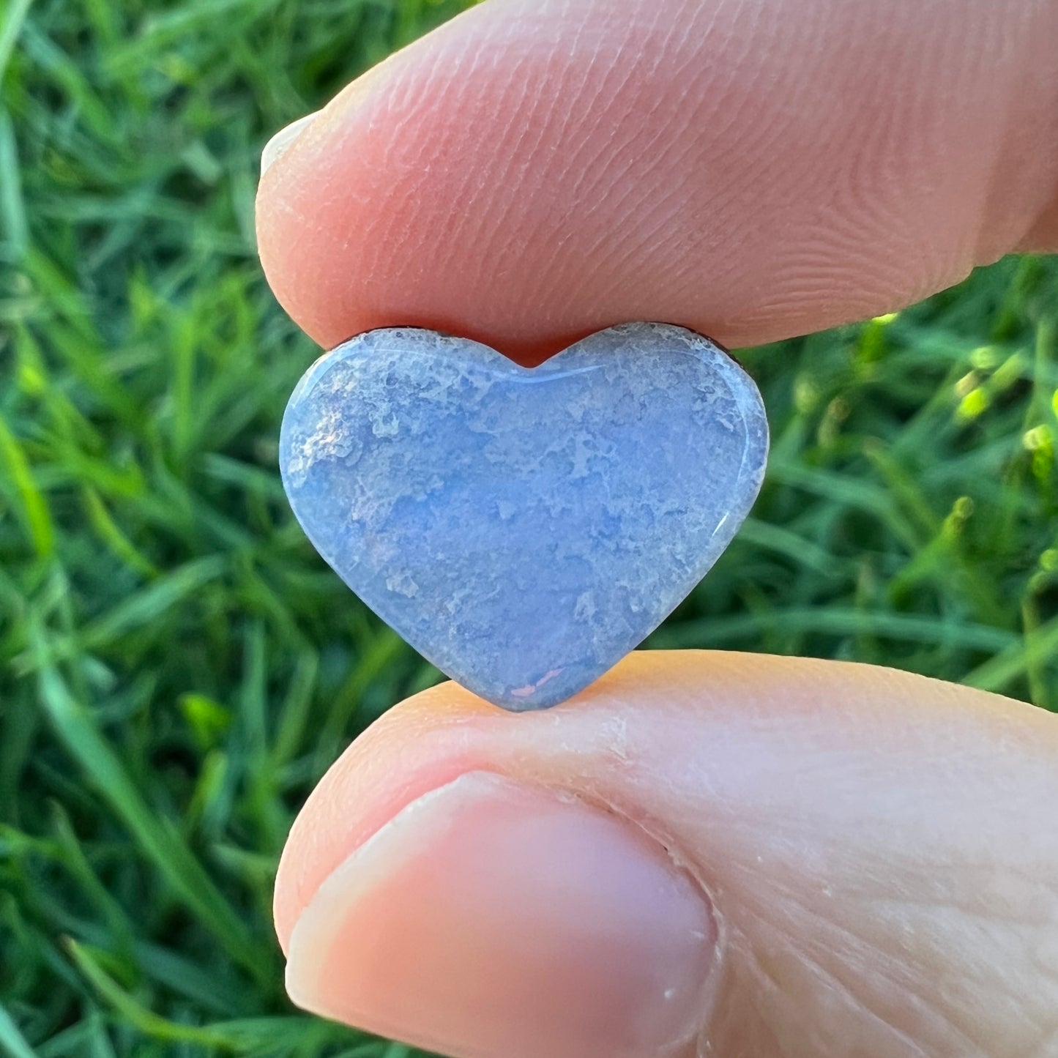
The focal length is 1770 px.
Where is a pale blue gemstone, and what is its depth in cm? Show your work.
Location: (525, 493)
Endpoints: (292, 501), (758, 485)
Size in the image = sqrt((758 - 292)^2 + (501 - 485)^2) = 466 px
Real size: about 1.5 cm
Depth = focal length * real size / size in the image = 1770 * 1.5 / 466 = 5.7 cm
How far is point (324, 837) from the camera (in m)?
0.058
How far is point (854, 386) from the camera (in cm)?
7.9
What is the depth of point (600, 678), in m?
0.060
